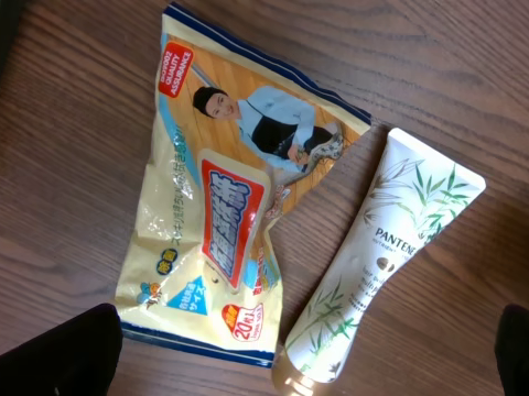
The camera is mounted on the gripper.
If the photo were rotated 360 degrees, which side would the tube end up on, right or left? -> right
Which direction, left or right as seen by the camera, moves the tube horizontally farther from the packet near column 255, row 131? -> right
